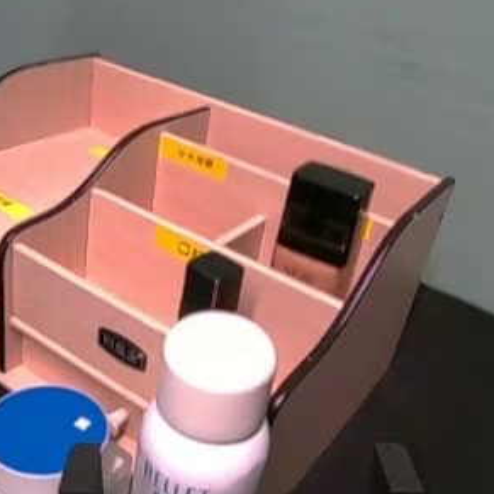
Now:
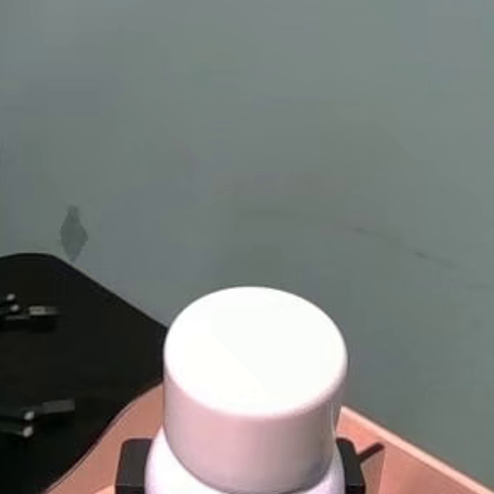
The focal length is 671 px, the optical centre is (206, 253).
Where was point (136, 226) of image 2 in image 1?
out of view
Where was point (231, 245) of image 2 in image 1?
[75, 12]
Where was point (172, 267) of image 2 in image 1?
[16, 43]
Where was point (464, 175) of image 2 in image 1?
out of view
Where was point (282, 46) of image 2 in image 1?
out of view
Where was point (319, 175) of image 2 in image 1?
out of view
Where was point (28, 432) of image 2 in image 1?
out of view
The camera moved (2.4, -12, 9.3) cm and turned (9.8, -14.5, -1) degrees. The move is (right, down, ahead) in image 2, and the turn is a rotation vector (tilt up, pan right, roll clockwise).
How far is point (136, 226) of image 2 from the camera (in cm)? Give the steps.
In image 1: out of view, so can't triangulate
Estimated depth ≈ 75.5 cm
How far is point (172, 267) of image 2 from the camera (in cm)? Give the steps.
In image 1: (16, 43)
Lens distortion: small
With the camera's turn undone = (16, 43) rotated by (-9.8, 14.5, 1) degrees = (197, 168)
Parallax in y = 168 - 267 = -99 px
Pixels from centre = 168 - 253 = -85 px
Depth = (focal length * move down - pixels from centre * move ahead) / parallax = (671 * (-12) - (-85) * 9.3) / (-99) = (-8052 - (-790.5)) / (-99) = -7261.5 / (-99) = 73.3 cm
